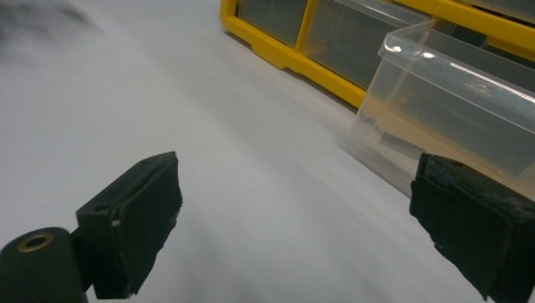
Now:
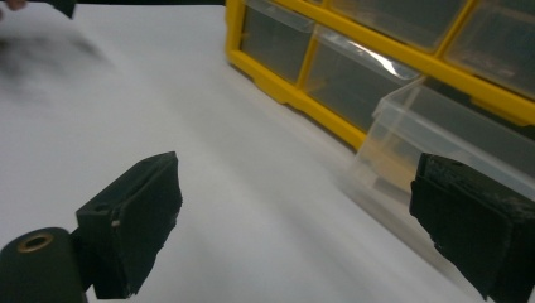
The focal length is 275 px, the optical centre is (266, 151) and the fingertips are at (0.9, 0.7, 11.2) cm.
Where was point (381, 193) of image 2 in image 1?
[388, 148]
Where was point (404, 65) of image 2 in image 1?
[412, 9]
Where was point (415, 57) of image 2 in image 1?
[424, 0]
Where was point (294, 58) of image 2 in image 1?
[293, 25]
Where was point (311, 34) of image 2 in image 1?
out of view
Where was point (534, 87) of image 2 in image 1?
out of view
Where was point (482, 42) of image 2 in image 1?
out of view
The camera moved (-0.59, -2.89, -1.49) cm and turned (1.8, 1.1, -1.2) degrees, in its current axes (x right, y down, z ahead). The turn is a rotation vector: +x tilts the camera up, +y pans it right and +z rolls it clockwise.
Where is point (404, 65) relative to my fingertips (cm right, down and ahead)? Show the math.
In image 1: (412, 9)
Lens distortion: small
Corrected for the turn = (412, 9) rotated by (-1.8, -1.1, 1.2) degrees = (406, 24)
Disparity in y = 24 − 65 = -41 px
Pixels from centre = 24 − 151 = -127 px
Depth = (focal length × move down − pixels from centre × move ahead) ÷ disparity = (275 × (-2.89) − (-127) × (-1.49)) ÷ (-41) = (-794.75 − 189.23) ÷ (-41) = -983.98 ÷ (-41) = 24.0 cm
Right of the camera = (x − centre x) × depth ÷ focal length = (404 − 266) × 24.0 ÷ 275 = 12.0 cm
Down from the camera = (y − centre y) × depth ÷ focal length = (65 − 151) × 24.0 ÷ 275 = -7.5 cm
From the fingertips = (right, down, depth) − fingertips = (12.0, -7.5, 24.0) − (0.9, 0.7, 11.2) = (11.1, -8.2, 12.8) cm
Between the fingers? no
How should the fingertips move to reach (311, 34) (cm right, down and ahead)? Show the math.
In image 1: out of view, so can't triangulate
Depth ≈ 29.8 cm
Right of the camera = (x − centre x) × depth ÷ focal length = (311 − 266) × 29.8 ÷ 275 = 4.9 cm
Down from the camera = (y − centre y) × depth ÷ focal length = (34 − 151) × 29.8 ÷ 275 = -12.7 cm
From the fingertips = (right, down, depth) − fingertips = (4.9, -12.7, 29.8) − (0.9, 0.7, 11.2) = (4.0, -13.4, 18.6) cm
Between the fingers? no
